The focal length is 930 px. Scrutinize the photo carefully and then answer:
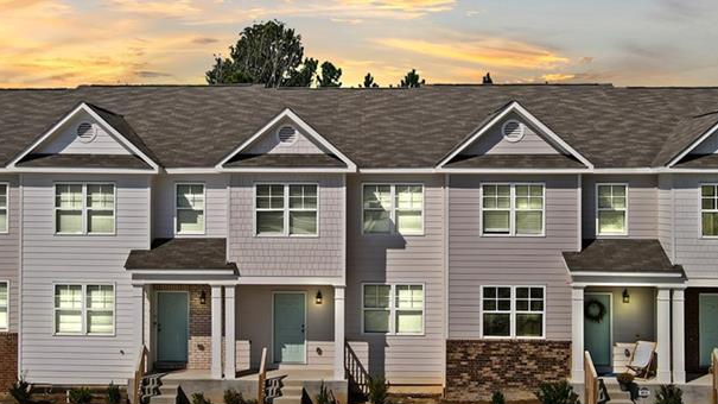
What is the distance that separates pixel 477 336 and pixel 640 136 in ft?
25.0

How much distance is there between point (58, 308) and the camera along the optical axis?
24.4 metres

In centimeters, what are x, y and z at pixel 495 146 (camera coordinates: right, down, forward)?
(358, -146, 2449)

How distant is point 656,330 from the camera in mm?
24526

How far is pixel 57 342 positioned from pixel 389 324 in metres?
8.84

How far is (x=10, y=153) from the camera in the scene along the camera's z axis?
25.5 meters

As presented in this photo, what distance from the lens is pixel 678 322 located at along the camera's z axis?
23.6 m

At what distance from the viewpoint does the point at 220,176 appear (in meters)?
25.1

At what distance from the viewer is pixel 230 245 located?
78.6ft

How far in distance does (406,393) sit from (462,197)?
5260 millimetres

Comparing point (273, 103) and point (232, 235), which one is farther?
point (273, 103)

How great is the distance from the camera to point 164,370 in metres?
24.7

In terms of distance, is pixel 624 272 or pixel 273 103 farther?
pixel 273 103

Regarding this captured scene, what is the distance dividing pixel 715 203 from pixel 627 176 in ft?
7.47

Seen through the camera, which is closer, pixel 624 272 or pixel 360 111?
pixel 624 272

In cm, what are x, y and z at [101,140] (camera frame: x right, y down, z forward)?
(-690, -164, 2447)

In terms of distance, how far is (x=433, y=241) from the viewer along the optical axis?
2495 cm

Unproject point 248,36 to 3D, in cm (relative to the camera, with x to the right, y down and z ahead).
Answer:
(-794, -1191, 6591)

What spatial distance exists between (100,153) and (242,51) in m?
42.6

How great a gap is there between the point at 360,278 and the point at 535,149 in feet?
18.9

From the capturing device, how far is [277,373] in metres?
24.0
